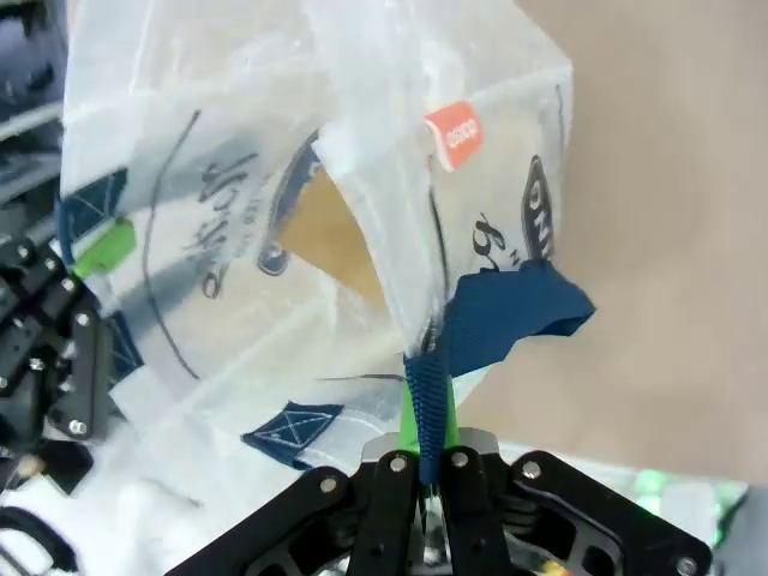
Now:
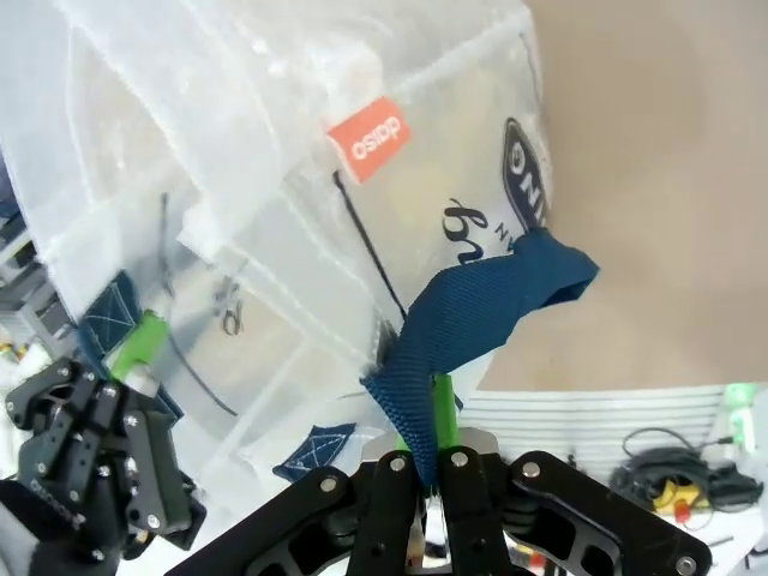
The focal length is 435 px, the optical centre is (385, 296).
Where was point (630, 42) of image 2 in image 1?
[657, 136]
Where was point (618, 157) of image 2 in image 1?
[611, 235]
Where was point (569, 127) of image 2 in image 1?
[575, 195]
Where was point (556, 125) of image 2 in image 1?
[564, 189]
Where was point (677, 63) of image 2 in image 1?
[692, 167]
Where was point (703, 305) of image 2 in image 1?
[646, 391]
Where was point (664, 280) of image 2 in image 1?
[617, 358]
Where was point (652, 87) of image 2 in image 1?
[662, 181]
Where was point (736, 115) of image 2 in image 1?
[729, 228]
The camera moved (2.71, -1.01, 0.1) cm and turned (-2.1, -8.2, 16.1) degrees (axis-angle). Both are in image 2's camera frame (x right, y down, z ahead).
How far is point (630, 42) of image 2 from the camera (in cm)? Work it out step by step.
Same point in image 1: (657, 136)
Lens distortion: too large to triangulate
Depth ~ 23.4 cm
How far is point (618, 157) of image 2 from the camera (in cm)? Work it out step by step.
Same point in image 1: (611, 235)
Lens distortion: too large to triangulate
Depth ~ 29.3 cm
